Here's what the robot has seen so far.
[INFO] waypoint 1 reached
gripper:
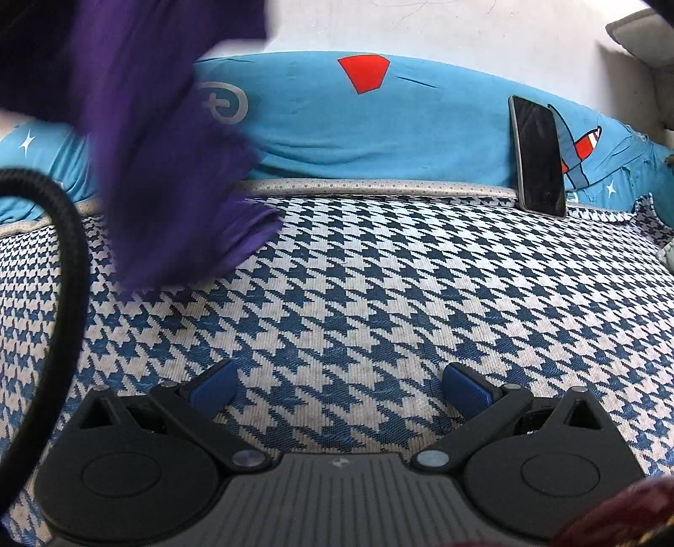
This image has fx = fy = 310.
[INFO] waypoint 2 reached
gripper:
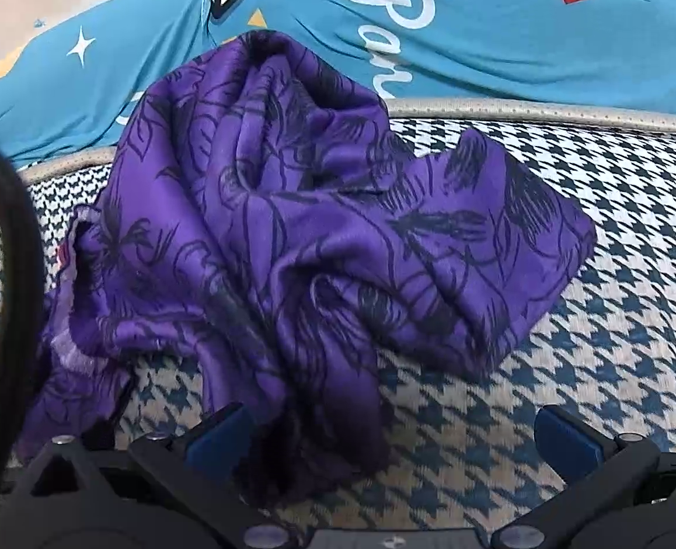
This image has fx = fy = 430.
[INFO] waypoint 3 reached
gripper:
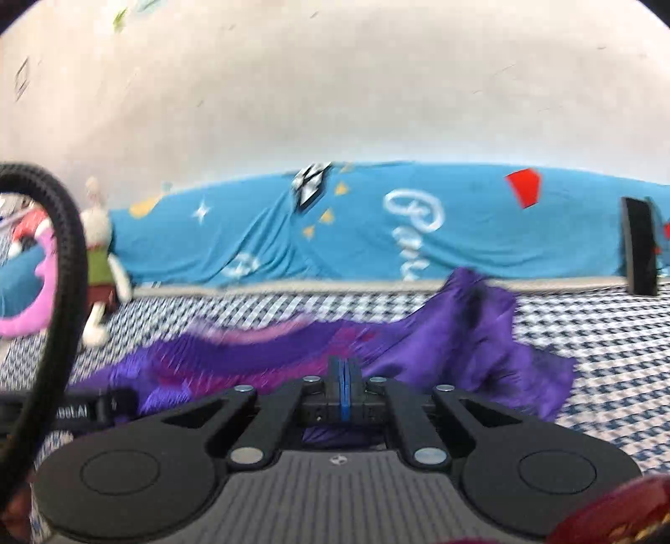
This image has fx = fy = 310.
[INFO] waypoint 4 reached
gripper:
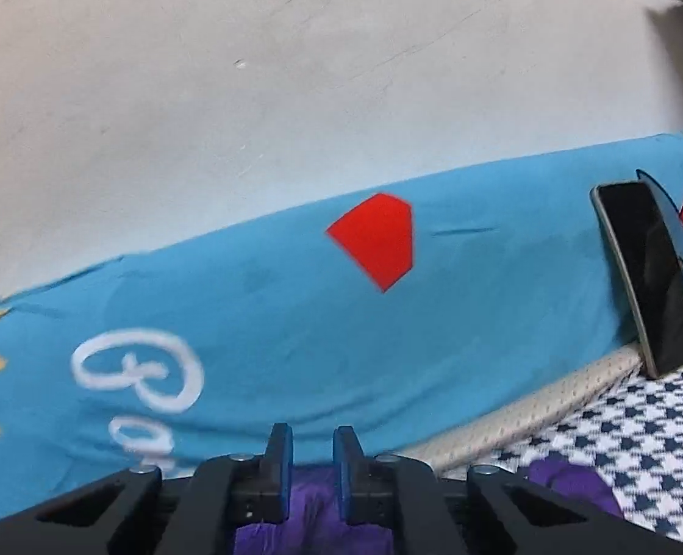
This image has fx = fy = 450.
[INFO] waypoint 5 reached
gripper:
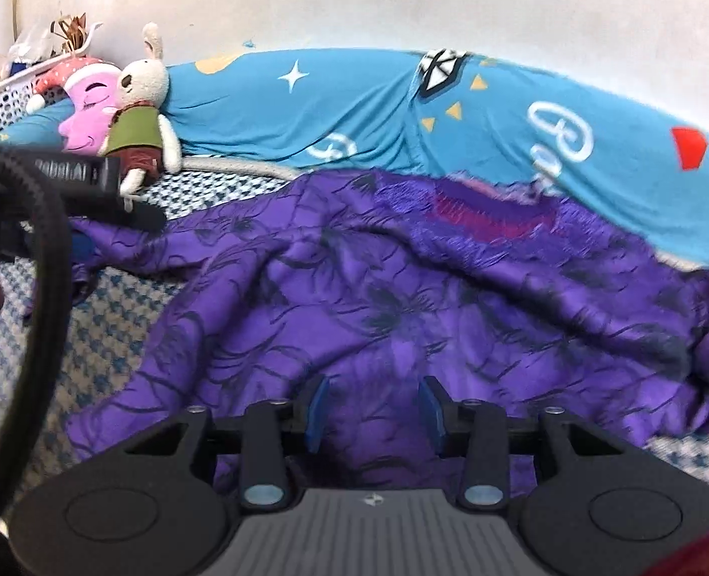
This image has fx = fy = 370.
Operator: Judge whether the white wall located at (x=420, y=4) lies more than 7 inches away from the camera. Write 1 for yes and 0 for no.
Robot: 1
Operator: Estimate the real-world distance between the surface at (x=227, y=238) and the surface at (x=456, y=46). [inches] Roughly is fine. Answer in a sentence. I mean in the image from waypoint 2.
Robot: The distance separating the surface at (x=227, y=238) and the surface at (x=456, y=46) is roughly 12 inches.
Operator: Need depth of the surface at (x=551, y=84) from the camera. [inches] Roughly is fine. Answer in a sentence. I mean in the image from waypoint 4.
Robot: The surface at (x=551, y=84) sits 16 inches from the camera.
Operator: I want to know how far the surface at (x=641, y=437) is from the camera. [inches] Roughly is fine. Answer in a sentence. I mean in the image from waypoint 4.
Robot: The surface at (x=641, y=437) is at a depth of 10 inches.
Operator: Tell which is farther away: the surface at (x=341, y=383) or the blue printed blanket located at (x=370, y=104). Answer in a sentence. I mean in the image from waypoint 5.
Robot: Between the blue printed blanket located at (x=370, y=104) and the surface at (x=341, y=383), the one that lies farther from the camera is the blue printed blanket located at (x=370, y=104).
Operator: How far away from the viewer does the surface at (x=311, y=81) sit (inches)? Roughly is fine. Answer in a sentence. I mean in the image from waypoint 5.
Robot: The camera depth at the surface at (x=311, y=81) is 18 inches.
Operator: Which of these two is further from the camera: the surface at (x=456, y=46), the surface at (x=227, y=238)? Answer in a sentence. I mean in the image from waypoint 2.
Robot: From the camera's viewpoint, the farther of the surface at (x=456, y=46) and the surface at (x=227, y=238) is the surface at (x=456, y=46).
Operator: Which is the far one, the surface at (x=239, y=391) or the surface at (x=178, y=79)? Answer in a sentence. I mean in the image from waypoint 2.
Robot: Of the surface at (x=239, y=391) and the surface at (x=178, y=79), the one sitting further away is the surface at (x=178, y=79).
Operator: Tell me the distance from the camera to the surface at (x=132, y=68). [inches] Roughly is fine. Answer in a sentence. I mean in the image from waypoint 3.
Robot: Measured from the camera, the surface at (x=132, y=68) is 19 inches away.
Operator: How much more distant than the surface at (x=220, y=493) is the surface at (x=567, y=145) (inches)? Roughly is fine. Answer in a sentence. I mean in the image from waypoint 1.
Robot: Seen from the camera, the surface at (x=567, y=145) lies further off than the surface at (x=220, y=493) by about 11 inches.
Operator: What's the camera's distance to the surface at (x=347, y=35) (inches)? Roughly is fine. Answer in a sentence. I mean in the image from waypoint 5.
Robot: Measured from the camera, the surface at (x=347, y=35) is 20 inches away.
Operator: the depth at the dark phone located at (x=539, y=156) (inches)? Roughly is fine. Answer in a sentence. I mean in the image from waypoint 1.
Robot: Looking through the camera, the dark phone located at (x=539, y=156) is about 12 inches away.
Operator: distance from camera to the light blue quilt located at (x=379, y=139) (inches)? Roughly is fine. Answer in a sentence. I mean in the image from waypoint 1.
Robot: The light blue quilt located at (x=379, y=139) sits 13 inches from the camera.
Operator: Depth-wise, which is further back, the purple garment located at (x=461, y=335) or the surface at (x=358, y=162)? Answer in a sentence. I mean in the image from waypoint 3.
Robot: Between the purple garment located at (x=461, y=335) and the surface at (x=358, y=162), the object deeper in the scene is the surface at (x=358, y=162).
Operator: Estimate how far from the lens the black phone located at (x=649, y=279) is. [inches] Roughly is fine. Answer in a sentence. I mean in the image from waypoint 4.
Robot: The black phone located at (x=649, y=279) appears at a camera distance of 13 inches.
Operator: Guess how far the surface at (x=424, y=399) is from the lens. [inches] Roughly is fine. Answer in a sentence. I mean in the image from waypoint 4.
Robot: Looking through the camera, the surface at (x=424, y=399) is about 12 inches away.
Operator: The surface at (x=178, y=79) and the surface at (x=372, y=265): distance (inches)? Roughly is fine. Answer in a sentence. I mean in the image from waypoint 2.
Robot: The vector from the surface at (x=178, y=79) to the surface at (x=372, y=265) has a length of 7 inches.
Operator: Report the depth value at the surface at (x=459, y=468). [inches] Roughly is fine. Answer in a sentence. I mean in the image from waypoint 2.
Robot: The distance between the lens and the surface at (x=459, y=468) is 8 inches.
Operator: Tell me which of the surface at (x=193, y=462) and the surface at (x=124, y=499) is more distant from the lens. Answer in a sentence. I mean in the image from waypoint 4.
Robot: Seen from the camera, of the surface at (x=193, y=462) and the surface at (x=124, y=499) the further one is the surface at (x=193, y=462).
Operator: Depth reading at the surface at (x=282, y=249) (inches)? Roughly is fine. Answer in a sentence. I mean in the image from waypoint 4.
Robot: The estimated depth of the surface at (x=282, y=249) from the camera is 12 inches.
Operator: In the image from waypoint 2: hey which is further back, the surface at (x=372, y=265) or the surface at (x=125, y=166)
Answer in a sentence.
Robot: Measured from the camera, the farther of the surface at (x=372, y=265) and the surface at (x=125, y=166) is the surface at (x=125, y=166).
